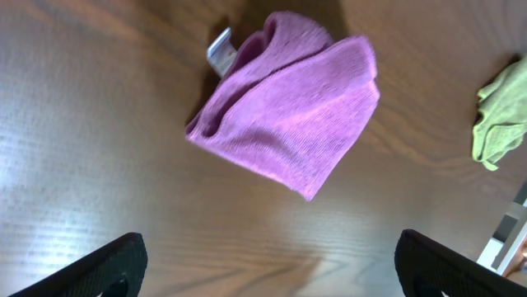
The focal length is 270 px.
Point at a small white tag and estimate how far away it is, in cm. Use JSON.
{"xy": [222, 53], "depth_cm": 20.7}
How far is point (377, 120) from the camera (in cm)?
32.6
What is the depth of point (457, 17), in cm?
33.1
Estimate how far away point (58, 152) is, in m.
0.177
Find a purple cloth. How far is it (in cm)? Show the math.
Pixel: (281, 120)
Edges: (247, 168), (333, 42)
Size in the image = sqrt((333 - 247)**2 + (168 - 42)**2) = 153 px
Real size ~ 11.5 cm
Depth = focal length * real size / size in the image = 270 * 11.5 / 153 = 20.3 cm
